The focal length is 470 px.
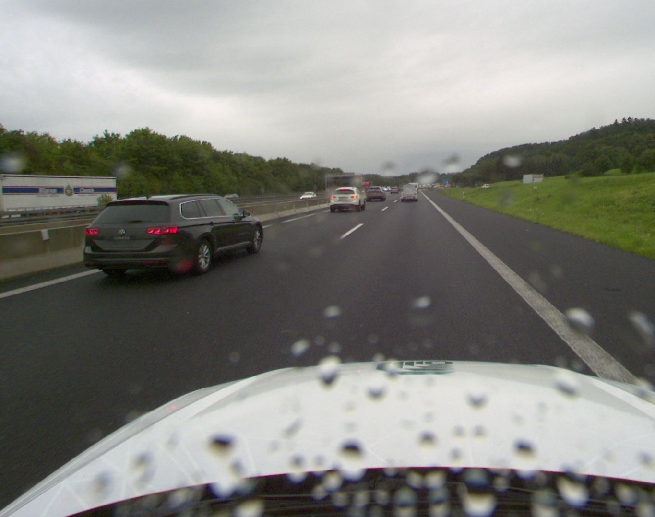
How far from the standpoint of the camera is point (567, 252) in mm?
9668

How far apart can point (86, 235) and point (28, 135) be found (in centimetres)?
7612

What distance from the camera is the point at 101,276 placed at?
765cm

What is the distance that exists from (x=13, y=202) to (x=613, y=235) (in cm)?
4332

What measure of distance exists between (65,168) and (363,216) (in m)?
62.2

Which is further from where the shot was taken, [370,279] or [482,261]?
[482,261]

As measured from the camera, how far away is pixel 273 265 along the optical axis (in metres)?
9.70

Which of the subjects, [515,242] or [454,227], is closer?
[515,242]

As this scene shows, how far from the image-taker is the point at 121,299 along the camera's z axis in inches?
294

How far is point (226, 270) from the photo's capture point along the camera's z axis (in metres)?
9.45

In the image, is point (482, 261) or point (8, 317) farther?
point (482, 261)

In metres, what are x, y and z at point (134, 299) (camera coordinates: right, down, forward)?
(-2.65, 0.52, 7.45)

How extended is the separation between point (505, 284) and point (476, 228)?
9.26 meters

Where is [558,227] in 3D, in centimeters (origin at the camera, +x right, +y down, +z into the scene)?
(812, -101, 1514)

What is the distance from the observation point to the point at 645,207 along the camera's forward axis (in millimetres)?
16670

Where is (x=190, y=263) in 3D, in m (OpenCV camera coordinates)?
(-2.24, 0.02, 8.64)

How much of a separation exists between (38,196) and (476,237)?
4127 centimetres

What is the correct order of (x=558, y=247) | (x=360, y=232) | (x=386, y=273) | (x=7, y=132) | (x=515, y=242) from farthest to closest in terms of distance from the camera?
(x=7, y=132) > (x=360, y=232) > (x=515, y=242) > (x=558, y=247) > (x=386, y=273)

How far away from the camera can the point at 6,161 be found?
67.3 metres

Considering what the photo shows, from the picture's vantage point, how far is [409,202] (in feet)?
153

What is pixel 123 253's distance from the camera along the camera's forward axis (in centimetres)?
754

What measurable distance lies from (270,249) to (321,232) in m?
4.25

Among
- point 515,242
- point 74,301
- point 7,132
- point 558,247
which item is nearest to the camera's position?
point 74,301
